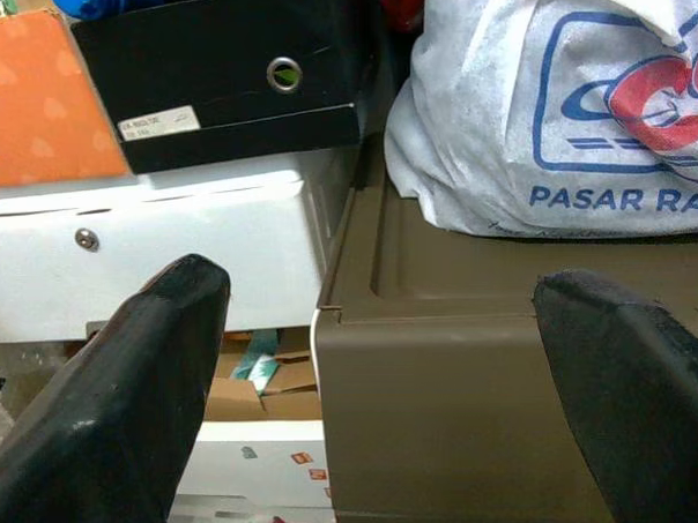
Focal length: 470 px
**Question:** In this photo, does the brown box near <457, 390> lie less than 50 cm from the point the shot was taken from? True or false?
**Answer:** True

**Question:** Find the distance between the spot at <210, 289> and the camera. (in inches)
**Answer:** 3.4 in

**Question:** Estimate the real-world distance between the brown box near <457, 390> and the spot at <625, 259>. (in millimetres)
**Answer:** 157 mm

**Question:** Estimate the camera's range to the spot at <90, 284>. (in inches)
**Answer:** 18.8 in

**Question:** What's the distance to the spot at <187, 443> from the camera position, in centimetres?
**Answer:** 7.6 cm

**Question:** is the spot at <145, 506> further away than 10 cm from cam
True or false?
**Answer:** False

